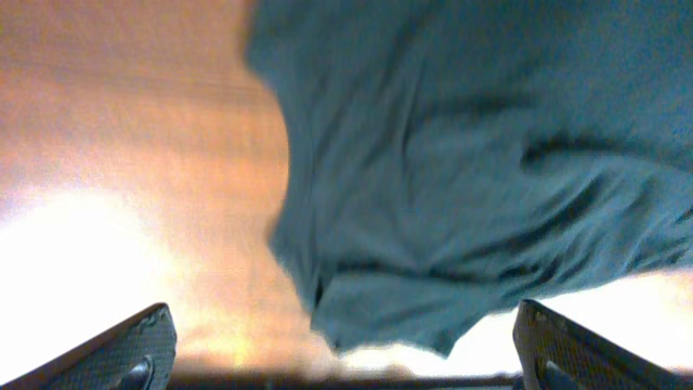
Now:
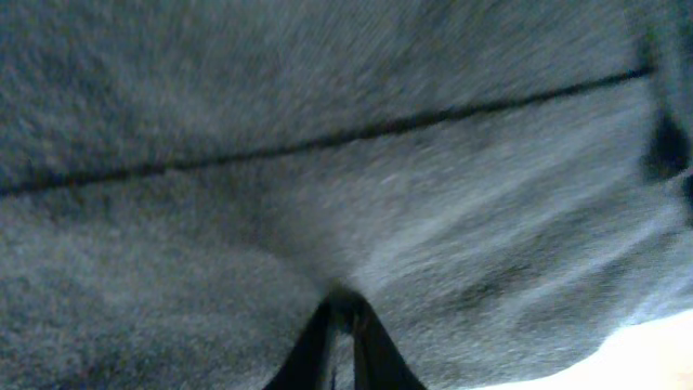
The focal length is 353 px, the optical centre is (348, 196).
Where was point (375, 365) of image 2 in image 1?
on the gripper
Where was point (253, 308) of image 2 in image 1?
[332, 214]
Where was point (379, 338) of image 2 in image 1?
on the gripper
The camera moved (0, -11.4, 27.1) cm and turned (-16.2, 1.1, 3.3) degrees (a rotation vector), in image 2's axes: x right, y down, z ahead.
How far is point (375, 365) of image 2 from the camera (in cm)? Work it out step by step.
Same point in image 1: it moves with the camera, so can't triangulate
Depth by eye: about 6.2 cm
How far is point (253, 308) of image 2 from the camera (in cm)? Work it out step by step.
Same point in image 1: (332, 214)
Lens distortion: small
With the camera's turn undone = (332, 214) rotated by (16.2, -1.1, -3.3) degrees = (323, 114)
Disparity in y = 114 - 308 = -194 px
Pixels from centre = 114 - 196 = -82 px
Depth = (focal length * move down - pixels from centre * move ahead) / disparity = (353 * (-11.4) - (-82) * 27.1) / (-194) = (-4024.2 - (-2222.2)) / (-194) = -1802 / (-194) = 9.3 cm
